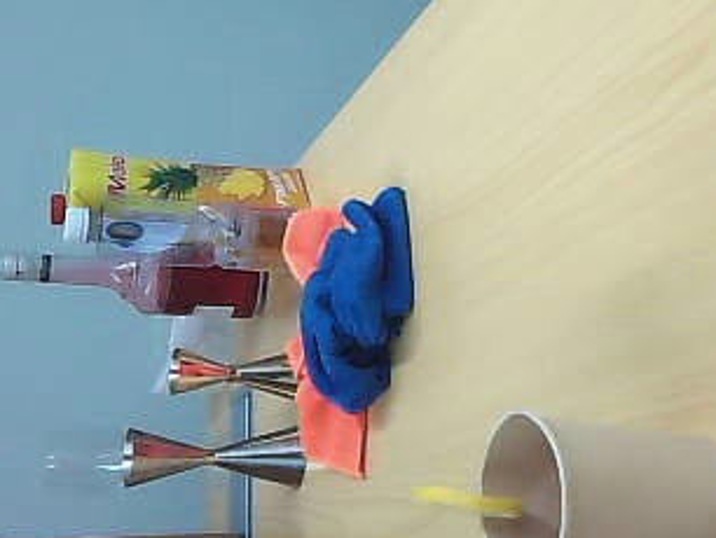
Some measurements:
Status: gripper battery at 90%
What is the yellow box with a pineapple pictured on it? A juice carton.
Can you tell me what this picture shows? A sideways view of a wooden table with crumpled blue and orange cloths, two metal jiggers, bottles, a juice carton and a cup.
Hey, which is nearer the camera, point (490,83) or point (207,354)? point (490,83)
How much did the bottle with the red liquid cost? Can't tell from the photo.
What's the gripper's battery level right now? 90%
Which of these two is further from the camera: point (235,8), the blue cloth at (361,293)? point (235,8)
